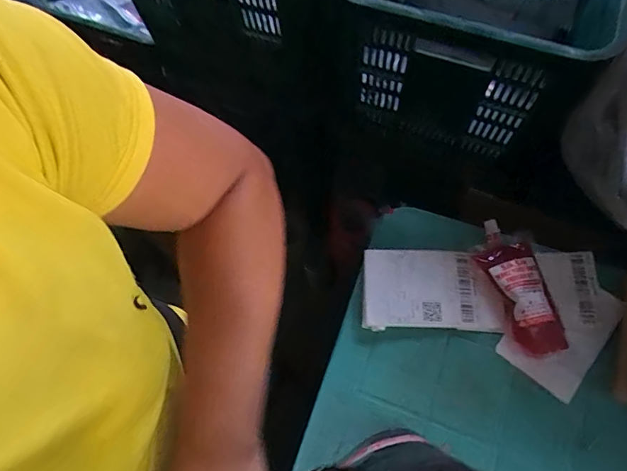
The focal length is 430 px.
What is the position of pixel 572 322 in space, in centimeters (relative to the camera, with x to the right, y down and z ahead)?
(32.8, 11.0, 54.1)

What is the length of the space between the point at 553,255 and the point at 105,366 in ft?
1.828

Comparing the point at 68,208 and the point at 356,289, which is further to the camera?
the point at 356,289

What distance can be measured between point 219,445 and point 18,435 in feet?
0.450

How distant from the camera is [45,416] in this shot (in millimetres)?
170

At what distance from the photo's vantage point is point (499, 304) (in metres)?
0.554

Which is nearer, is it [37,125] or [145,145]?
[37,125]

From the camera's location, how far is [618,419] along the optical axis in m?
0.478

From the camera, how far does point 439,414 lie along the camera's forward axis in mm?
517

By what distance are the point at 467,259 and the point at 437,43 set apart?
0.925 ft

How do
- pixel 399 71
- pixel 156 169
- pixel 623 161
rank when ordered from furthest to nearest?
1. pixel 399 71
2. pixel 623 161
3. pixel 156 169

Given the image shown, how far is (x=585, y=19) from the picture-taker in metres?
0.652

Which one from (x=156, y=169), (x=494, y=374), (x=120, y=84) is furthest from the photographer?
(x=494, y=374)

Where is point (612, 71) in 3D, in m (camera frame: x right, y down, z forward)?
(0.335, -0.184, 0.479)

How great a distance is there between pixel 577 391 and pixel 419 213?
28.6cm

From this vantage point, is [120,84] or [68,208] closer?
[68,208]

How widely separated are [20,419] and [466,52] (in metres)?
0.570

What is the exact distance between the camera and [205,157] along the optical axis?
295 millimetres

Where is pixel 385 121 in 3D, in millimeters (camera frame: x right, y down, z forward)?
(120, -191, 718)

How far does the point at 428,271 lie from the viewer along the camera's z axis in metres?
0.563

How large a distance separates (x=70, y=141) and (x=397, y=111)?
0.583 meters

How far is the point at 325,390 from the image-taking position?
0.544 meters

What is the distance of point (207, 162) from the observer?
296mm
